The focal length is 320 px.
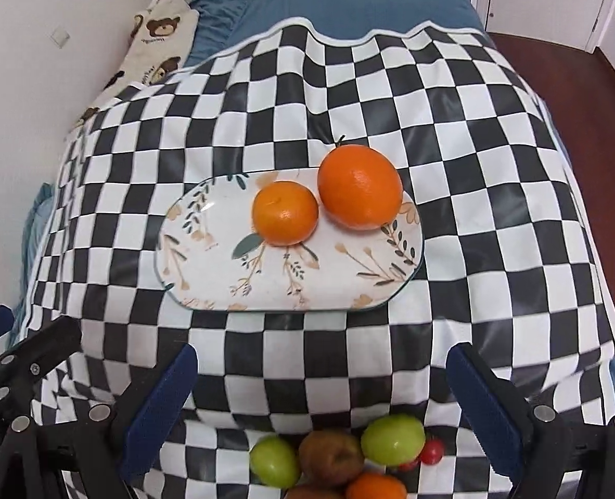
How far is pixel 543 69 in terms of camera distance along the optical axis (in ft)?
3.955

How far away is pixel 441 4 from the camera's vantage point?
81.6 cm

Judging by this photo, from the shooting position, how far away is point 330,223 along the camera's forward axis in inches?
13.33

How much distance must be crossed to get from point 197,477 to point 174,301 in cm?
19.6

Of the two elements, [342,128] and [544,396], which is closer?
[544,396]

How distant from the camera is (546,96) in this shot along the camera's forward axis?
1.140 m

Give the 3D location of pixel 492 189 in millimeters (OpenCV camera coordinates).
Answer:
(188, -62, 286)

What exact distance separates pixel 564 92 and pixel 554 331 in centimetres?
170.3

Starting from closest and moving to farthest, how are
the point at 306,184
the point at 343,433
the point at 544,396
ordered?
the point at 544,396 → the point at 343,433 → the point at 306,184

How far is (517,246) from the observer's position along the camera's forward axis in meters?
0.260

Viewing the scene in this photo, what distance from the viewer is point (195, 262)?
337 millimetres

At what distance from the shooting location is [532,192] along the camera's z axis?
266 millimetres

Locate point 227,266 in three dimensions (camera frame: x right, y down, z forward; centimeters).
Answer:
(-8.6, 1.8, 33.5)

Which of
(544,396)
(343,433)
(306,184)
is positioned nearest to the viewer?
(544,396)

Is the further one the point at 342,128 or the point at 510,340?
the point at 342,128

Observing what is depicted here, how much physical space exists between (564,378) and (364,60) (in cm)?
44.4

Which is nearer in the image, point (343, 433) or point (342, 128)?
point (343, 433)

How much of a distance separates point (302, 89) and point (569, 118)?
152.8 centimetres

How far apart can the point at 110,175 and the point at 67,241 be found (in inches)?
4.33

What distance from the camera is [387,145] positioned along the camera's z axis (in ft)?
1.121

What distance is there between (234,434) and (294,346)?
0.137 metres

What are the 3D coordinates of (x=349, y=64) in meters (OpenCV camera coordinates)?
(0.055, -0.253, 0.384)

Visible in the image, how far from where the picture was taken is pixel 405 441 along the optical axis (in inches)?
10.05
